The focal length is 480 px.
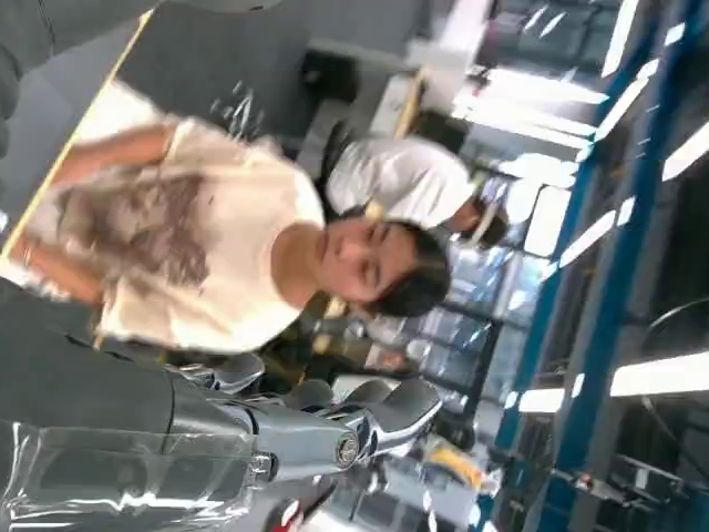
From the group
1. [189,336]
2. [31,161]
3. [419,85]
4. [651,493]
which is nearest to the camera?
[31,161]

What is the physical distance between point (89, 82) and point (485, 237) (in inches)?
71.40

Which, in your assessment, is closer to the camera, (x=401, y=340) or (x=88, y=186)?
(x=88, y=186)

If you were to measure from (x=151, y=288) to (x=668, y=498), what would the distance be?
6.104 feet

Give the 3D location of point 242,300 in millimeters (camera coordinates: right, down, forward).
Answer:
(-207, 64, 869)

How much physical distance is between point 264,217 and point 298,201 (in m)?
0.07

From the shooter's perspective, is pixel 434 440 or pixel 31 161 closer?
pixel 31 161

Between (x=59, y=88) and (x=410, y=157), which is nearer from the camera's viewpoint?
(x=59, y=88)

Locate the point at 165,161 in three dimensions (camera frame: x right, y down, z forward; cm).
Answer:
(-37.4, -20.7, 92.4)

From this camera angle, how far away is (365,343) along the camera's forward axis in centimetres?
210.6

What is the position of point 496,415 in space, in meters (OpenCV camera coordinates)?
(1.465, 1.548, 5.057)

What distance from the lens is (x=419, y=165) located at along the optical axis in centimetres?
201.1

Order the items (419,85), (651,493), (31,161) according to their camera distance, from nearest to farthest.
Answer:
(31,161) < (651,493) < (419,85)

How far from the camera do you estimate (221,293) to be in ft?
2.85

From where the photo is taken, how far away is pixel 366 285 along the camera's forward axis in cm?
77.8

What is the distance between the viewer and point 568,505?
11.799 ft

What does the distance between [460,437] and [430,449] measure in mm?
210

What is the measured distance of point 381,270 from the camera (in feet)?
2.51

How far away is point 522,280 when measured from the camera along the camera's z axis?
16.690ft

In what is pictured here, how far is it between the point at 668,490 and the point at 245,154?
71.80 inches

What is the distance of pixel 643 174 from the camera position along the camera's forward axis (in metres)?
4.01

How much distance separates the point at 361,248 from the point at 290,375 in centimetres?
142.0

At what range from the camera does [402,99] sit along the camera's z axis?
2803mm
